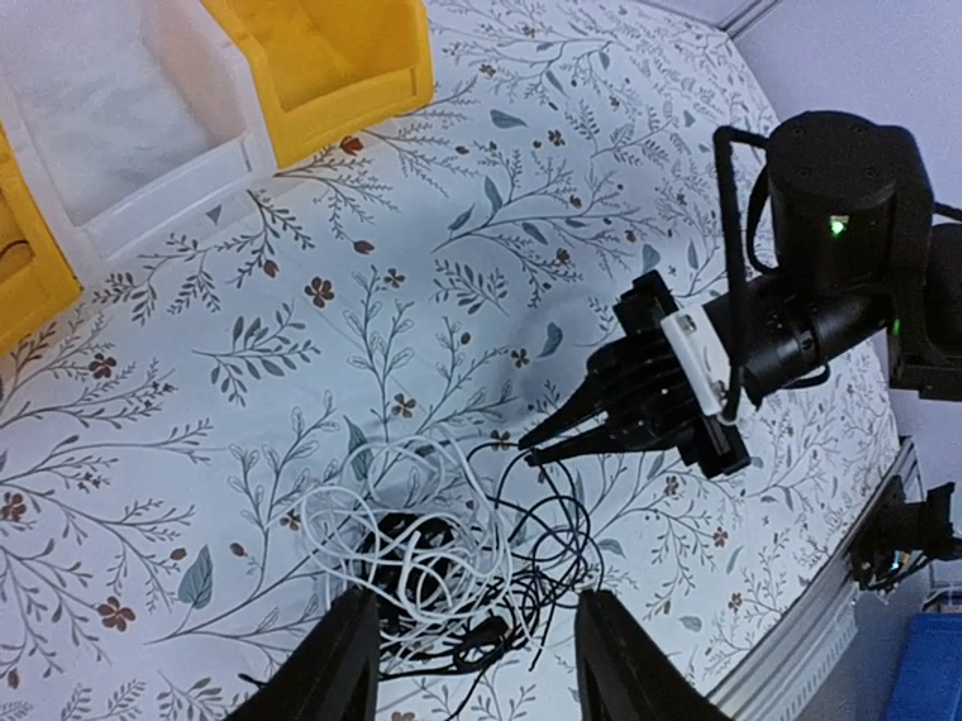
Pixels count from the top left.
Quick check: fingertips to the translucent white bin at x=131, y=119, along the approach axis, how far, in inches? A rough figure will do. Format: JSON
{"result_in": 9}

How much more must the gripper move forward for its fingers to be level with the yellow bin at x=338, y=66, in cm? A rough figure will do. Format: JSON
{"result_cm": 31}

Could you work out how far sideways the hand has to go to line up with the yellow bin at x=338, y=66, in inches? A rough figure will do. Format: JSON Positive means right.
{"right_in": -4}

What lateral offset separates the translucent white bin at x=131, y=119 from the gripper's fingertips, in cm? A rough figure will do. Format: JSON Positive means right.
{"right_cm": -21}

